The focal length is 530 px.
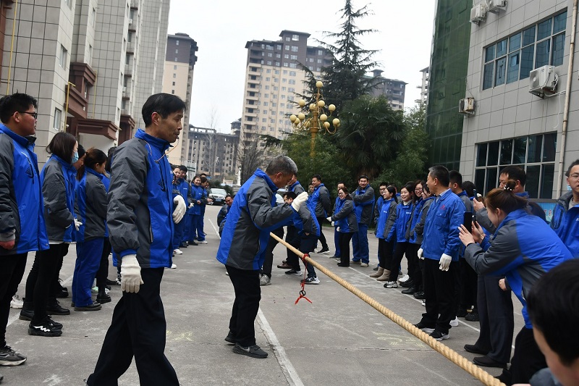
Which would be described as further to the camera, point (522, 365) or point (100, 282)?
point (100, 282)

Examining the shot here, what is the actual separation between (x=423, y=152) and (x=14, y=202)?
25447mm

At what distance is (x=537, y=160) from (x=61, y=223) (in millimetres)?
17140

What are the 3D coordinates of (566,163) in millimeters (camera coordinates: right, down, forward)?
(8787, -942, 16828)

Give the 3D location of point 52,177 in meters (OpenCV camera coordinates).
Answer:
(-2.50, -0.17, 5.58)

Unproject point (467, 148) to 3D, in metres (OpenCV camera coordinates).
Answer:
(7.89, -1.95, 23.44)

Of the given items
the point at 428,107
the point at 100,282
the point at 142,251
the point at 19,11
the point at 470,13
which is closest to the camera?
the point at 142,251

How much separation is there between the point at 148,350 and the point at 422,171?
25625 millimetres

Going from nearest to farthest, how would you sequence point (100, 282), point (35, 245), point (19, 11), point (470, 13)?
point (35, 245)
point (100, 282)
point (19, 11)
point (470, 13)

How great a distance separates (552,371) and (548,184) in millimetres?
18549

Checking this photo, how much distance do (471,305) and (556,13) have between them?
13664mm

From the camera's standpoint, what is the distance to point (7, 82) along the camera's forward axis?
707 inches

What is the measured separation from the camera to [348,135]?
96.5 ft

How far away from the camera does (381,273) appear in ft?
37.0

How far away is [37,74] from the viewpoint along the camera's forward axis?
60.8 feet

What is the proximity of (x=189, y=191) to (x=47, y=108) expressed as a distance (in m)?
7.48

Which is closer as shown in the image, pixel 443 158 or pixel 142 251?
pixel 142 251

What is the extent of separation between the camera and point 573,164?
486 centimetres

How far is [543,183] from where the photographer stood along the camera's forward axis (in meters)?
18.3

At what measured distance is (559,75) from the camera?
1739 cm

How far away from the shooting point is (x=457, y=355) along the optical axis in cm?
273

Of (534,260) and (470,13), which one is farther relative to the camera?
(470,13)

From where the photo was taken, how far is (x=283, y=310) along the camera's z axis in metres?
7.32
